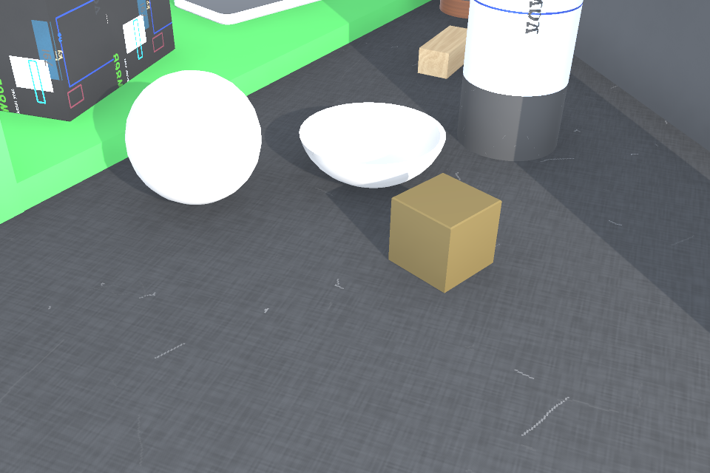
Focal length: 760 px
the ball aperture needed - 6 cm.
the bowl z-depth - 44 cm.
closest to lens, the ball or the block seen at 443,52 - The ball.
